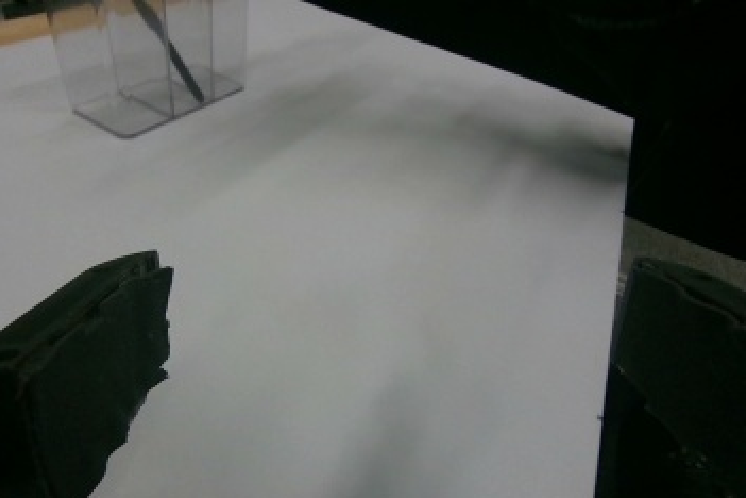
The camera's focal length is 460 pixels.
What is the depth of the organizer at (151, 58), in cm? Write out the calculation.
Real span ≈ 13.3 cm
Edges: (60, 69), (245, 69)
Span in the image = 245 − 60 = 185 px
Depth = focal length × real span / span in the image = 460 × 13.3 / 185 = 33.1 cm
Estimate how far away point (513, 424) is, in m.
0.21
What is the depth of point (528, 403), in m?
0.22
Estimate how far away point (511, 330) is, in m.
0.25
